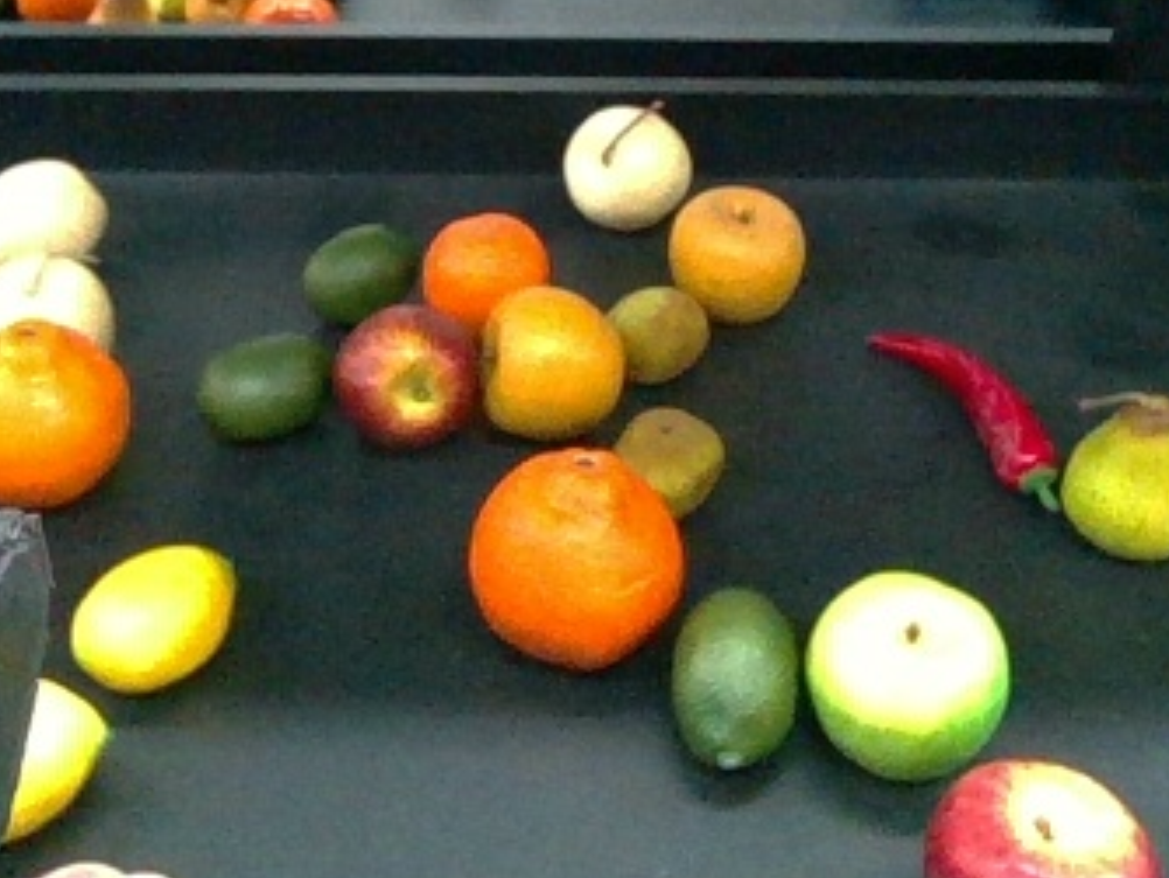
Looking at this image, is the lemon near (152, 617) narrow enough for a gripper whose fingers open to 13 centimeters? Return a boolean.
true
If the fingers spread to 4 centimeters, is the green apple near (908, 676) too wide for them? Return a boolean.
true
From what you can see, is the large orange near (572, 557) narrow enough to fit between fingers opened to 5.8 centimeters? Return a boolean.
false
